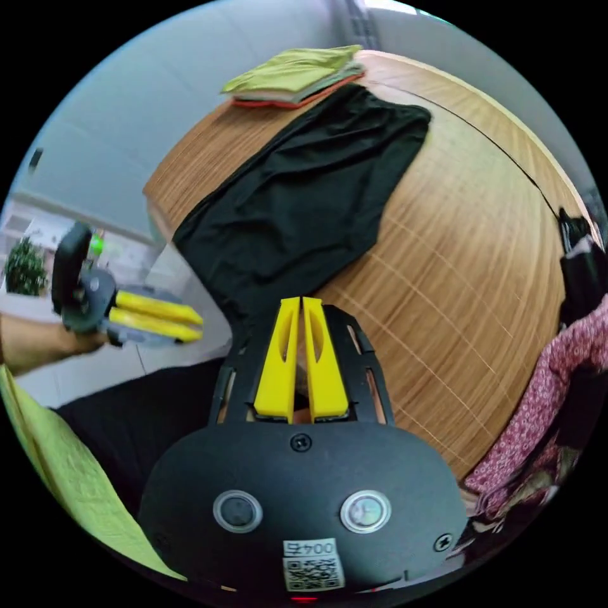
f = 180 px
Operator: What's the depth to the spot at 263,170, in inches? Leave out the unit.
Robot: 10.0
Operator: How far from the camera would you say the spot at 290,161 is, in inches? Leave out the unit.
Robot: 9.5
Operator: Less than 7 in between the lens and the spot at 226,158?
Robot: No.
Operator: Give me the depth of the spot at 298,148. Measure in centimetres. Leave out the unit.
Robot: 23.9
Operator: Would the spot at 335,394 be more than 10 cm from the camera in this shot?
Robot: No.
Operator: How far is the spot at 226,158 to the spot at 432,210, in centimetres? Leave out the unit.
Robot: 41.2
